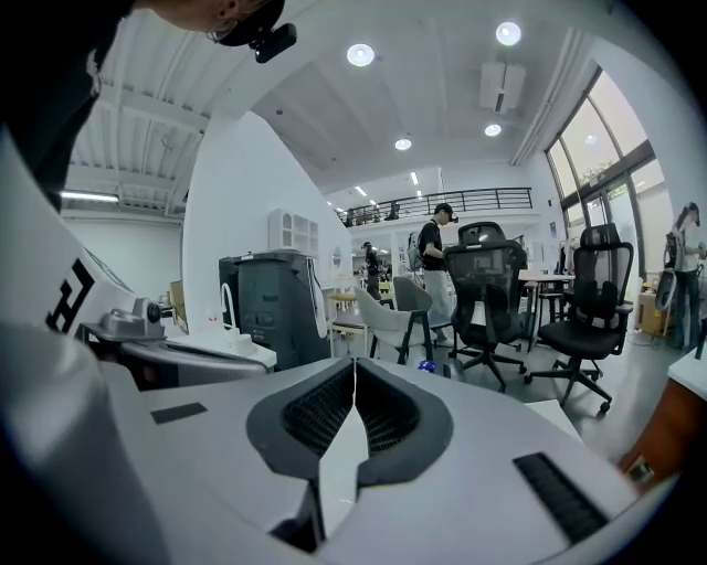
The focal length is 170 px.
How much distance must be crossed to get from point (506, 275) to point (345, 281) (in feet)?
10.657

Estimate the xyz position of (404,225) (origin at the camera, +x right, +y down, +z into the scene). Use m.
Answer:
(1.843, -1.962, 5.801)

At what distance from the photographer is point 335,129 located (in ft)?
14.654

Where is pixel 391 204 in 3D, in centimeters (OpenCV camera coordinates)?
(147.7, -296.4, 621.9)

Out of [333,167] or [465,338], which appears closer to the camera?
[465,338]

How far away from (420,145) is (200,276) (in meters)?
6.834

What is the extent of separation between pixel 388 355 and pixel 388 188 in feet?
23.327

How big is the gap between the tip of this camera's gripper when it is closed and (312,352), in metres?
1.360

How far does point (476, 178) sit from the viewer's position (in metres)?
4.447

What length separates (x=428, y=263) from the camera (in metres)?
1.676

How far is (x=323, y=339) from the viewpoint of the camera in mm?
1482

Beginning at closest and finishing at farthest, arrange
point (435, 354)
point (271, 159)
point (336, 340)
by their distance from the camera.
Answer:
point (435, 354) < point (336, 340) < point (271, 159)

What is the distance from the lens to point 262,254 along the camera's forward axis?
3.568ft

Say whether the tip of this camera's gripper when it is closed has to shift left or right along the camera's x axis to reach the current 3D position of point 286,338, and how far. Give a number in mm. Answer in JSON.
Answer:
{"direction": "left", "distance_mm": 480}

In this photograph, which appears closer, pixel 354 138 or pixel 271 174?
pixel 271 174

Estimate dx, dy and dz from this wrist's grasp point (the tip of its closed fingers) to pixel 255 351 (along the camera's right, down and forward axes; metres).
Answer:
(-0.488, 0.310, 0.626)

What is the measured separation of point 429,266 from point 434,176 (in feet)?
20.216

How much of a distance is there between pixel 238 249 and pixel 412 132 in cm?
612.0

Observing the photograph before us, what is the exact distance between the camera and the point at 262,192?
91.03 inches

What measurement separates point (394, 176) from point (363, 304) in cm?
653.3

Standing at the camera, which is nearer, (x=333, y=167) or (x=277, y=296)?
(x=277, y=296)

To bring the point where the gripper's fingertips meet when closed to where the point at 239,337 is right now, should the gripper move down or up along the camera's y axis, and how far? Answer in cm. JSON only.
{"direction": "down", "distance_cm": 23.7}

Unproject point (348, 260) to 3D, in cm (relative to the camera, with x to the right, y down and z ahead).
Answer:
(-16.7, -53.7, 482.9)

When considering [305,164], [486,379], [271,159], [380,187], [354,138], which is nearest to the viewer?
[486,379]

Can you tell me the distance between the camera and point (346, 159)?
602.3cm

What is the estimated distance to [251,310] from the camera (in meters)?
1.162

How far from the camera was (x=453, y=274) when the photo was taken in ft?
3.550
